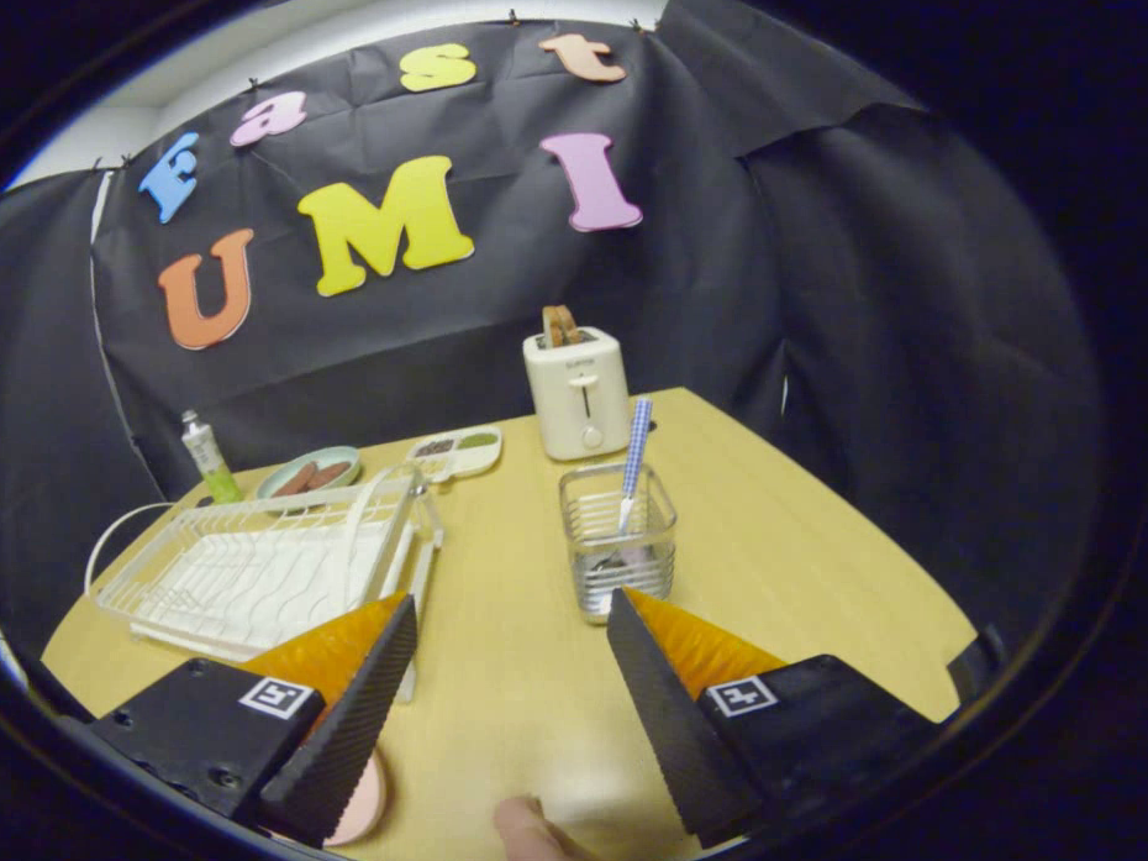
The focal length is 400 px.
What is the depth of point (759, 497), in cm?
37.6
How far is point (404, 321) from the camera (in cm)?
76.7
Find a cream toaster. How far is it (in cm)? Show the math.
Location: (573, 369)
Endpoints: (533, 400), (626, 384)
Size in the image = √((626 − 533)² + (400 − 384)²) = 94 px
Physical size ≈ 12.1 cm
Distance from the camera = focal length × physical size / size in the image = 400 × 12.1 / 94 = 51.5 cm
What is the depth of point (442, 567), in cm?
37.6
